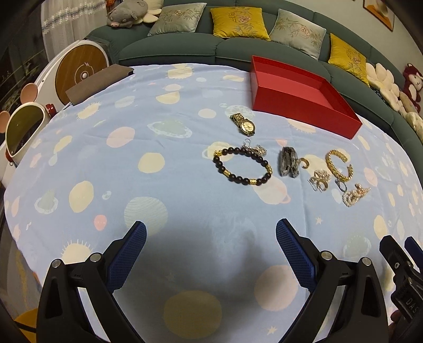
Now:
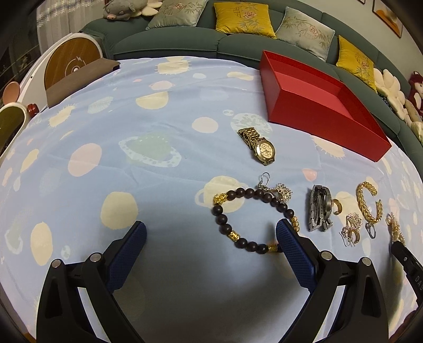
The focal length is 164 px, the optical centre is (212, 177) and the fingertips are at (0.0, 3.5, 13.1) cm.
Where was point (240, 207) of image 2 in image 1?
[231, 158]
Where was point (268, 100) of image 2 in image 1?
[253, 95]
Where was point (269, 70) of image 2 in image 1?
[254, 72]
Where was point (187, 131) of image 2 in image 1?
[194, 117]
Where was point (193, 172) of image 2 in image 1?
[200, 140]
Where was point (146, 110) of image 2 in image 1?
[164, 104]
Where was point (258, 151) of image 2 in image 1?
[242, 127]
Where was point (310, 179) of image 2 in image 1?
[282, 145]
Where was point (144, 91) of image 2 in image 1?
[160, 92]
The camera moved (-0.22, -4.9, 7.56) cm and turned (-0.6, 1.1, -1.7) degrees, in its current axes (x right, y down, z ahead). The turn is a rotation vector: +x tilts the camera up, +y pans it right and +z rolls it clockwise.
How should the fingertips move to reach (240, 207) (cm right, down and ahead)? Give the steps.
Match in image 1: (231, 158)
Lens distortion: small
With the camera's turn undone = (231, 158) rotated by (0.6, -1.1, 1.7) degrees = (228, 157)
Shift in y = 157 - 207 = -50 px
Pixels from centre = 157 - 177 = -20 px
Depth = (focal length * move down - pixels from centre * move ahead) / shift = (164 * (-4.9) - (-20) * 7.56) / (-50) = (-803.6 - (-151.2)) / (-50) = -652.4 / (-50) = 13.0 cm
Right of the camera = (x - centre x) * depth / focal length = (240 - 212) * 13.0 / 164 = 2.2 cm
Down from the camera = (y - centre y) * depth / focal length = (207 - 177) * 13.0 / 164 = 2.4 cm
From the fingertips = (right, down, depth) - fingertips = (2.2, 2.4, 13.0) - (0.0, 3.5, 13.1) = (2.2, -1.1, -0.1) cm
If I closed now, would that point be between the fingertips? maybe
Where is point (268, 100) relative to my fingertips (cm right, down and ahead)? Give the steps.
Match in image 1: (253, 95)
Lens distortion: noticeable, but triangulation still works here
With the camera's turn undone = (253, 95) rotated by (0.6, -1.1, 1.7) degrees = (252, 94)
Shift in x = 252 - 268 = -16 px
Pixels from centre = 252 - 212 = 40 px
Depth = (focal length * move right - pixels from centre * move ahead) / shift = (164 * (-0.22) - 40 * 7.56) / (-16) = (-36.08 - 302.4) / (-16) = -338.48 / (-16) = 21.2 cm
Right of the camera ≈ 8.2 cm
Down from the camera ≈ -11.4 cm
From the fingertips = (right, down, depth) - fingertips = (8.2, -11.4, 21.2) - (0.0, 3.5, 13.1) = (8.2, -14.9, 8.1) cm
If I closed now, would that point be between the fingertips? no
